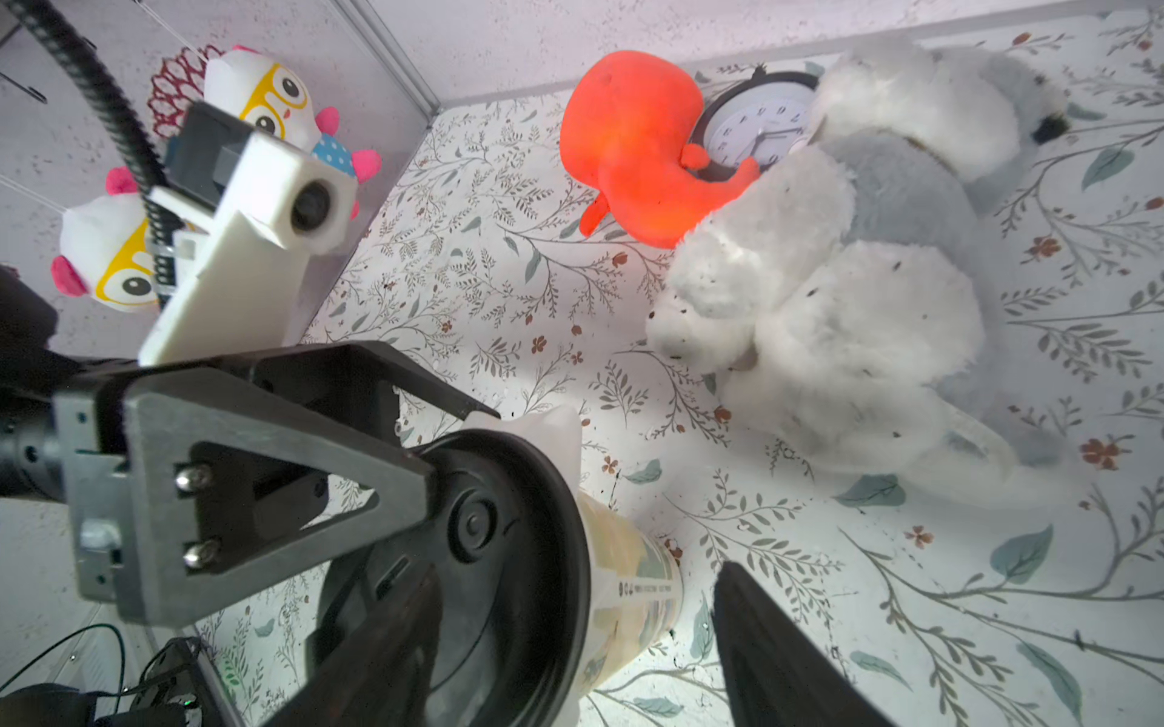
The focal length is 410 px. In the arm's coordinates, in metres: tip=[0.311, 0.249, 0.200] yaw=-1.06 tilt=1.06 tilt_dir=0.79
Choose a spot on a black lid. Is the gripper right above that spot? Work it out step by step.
Black lid: at (499, 538)
Going straight down, the gripper lands at: (720, 604)
Error right in the picture ≈ -0.025 m
Error up in the picture ≈ 0.012 m
Picture right, in the arm's axes = (cos(yaw), sin(yaw)) = (cos(-1.06), sin(-1.06)) = (0.489, -0.872)
Picture up, in the arm's axes = (-sin(yaw), cos(yaw)) = (0.872, 0.489)
Move = error right × picture right + error up × picture up = -0.025 × (0.489, -0.872) + 0.012 × (0.872, 0.489) = (-0.002, 0.028) m
Target = tip + move = (0.311, 0.249) + (-0.002, 0.028) = (0.309, 0.277) m
Distance to move = √((-0.002)² + 0.028²) = 0.028 m
Lined up (within 0.02 m)? 0.028 ≥ 0.02, so no
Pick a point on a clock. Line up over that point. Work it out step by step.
Clock: at (753, 122)
Going straight down, the gripper lands at: (720, 604)
Error right in the picture ≈ 0.088 m
Error up in the picture ≈ 0.325 m
Picture right, in the arm's axes = (cos(yaw), sin(yaw)) = (cos(-1.06), sin(-1.06)) = (0.489, -0.872)
Picture up, in the arm's axes = (-sin(yaw), cos(yaw)) = (0.872, 0.489)
Move = error right × picture right + error up × picture up = 0.088 × (0.489, -0.872) + 0.325 × (0.872, 0.489) = (0.326, 0.082) m
Target = tip + move = (0.311, 0.249) + (0.326, 0.082) = (0.637, 0.331) m
Distance to move = √(0.326² + 0.082²) = 0.336 m
Lined up before the move (within 0.02 m)? 0.336 ≥ 0.02, so no
